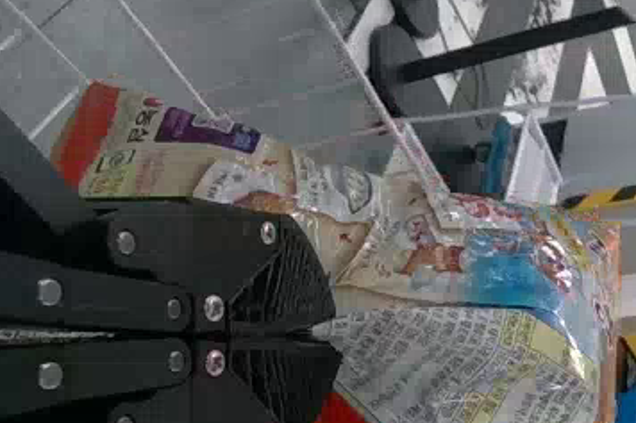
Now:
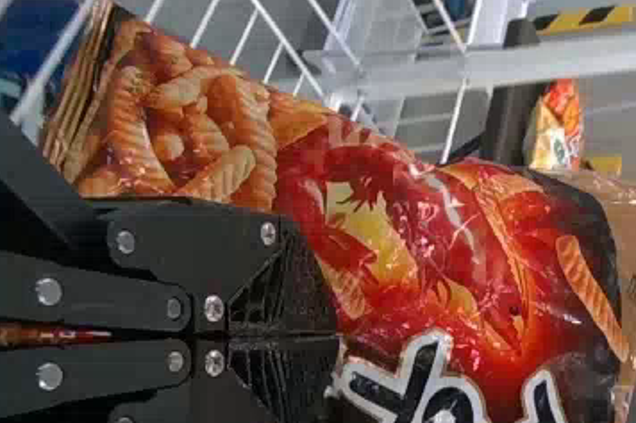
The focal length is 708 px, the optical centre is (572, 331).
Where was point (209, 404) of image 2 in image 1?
on the gripper
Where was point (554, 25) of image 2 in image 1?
[584, 204]
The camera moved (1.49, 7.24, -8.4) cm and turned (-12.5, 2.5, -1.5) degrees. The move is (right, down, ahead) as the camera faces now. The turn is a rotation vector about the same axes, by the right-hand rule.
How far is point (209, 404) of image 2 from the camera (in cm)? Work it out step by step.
Same point in image 1: it moves with the camera, so can't triangulate
Depth ≈ 12.9 cm
